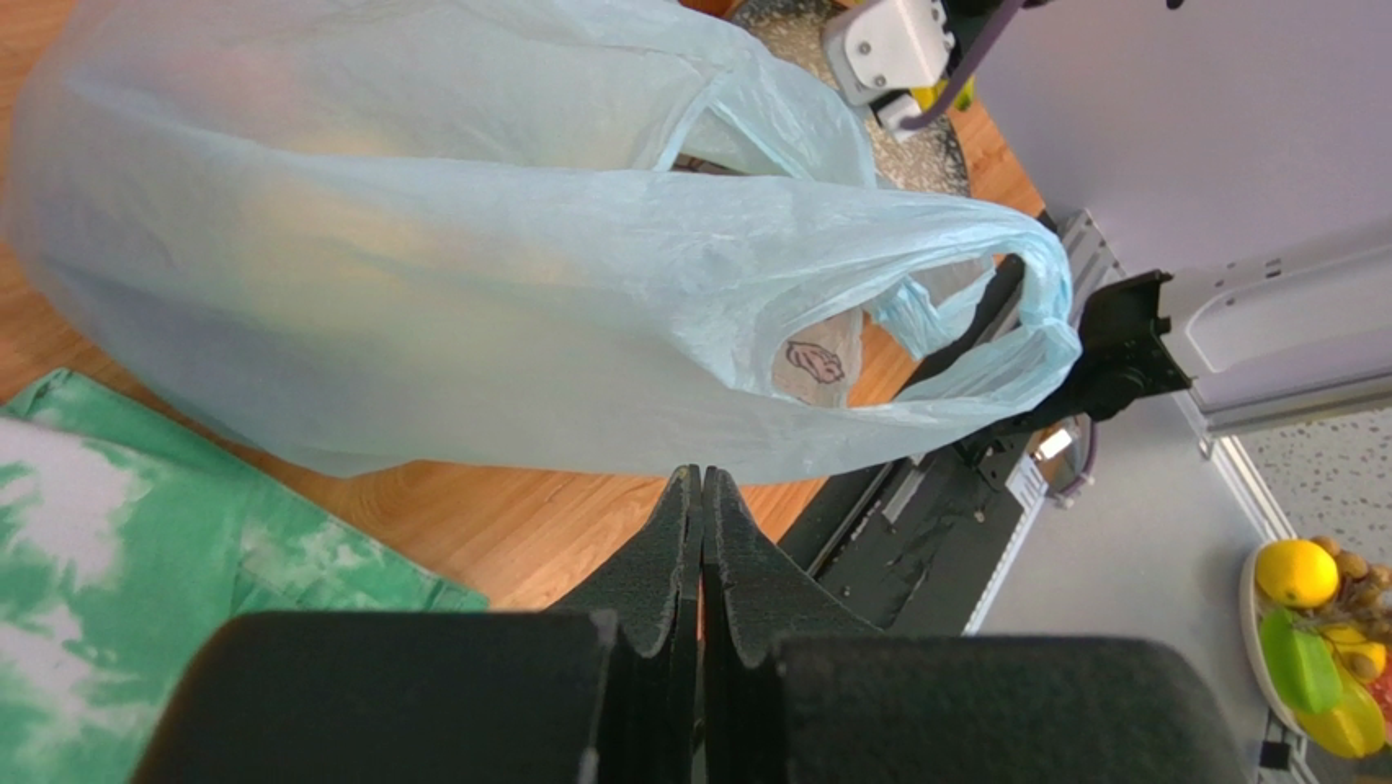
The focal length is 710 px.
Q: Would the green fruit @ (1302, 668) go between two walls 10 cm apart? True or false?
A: True
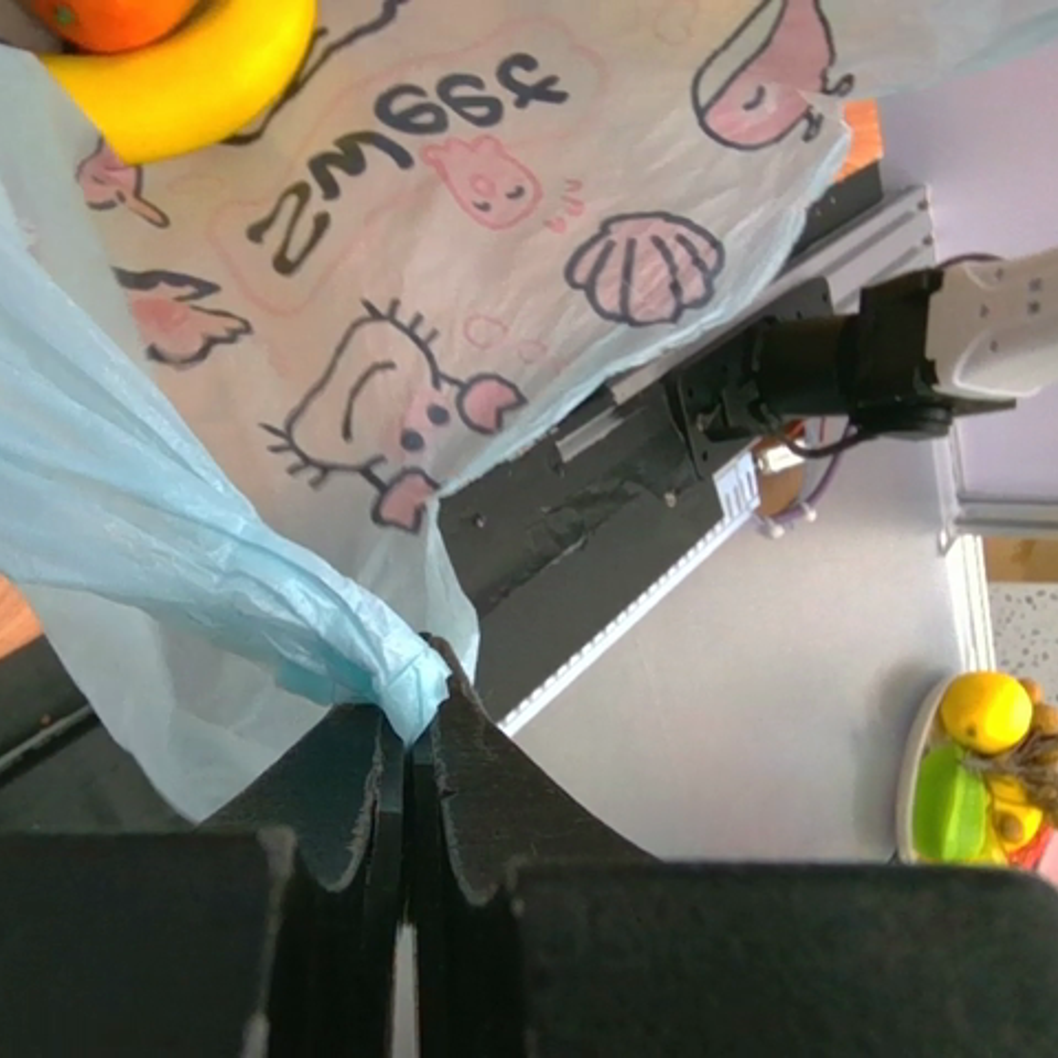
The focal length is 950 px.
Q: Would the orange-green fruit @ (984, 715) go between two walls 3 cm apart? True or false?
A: False
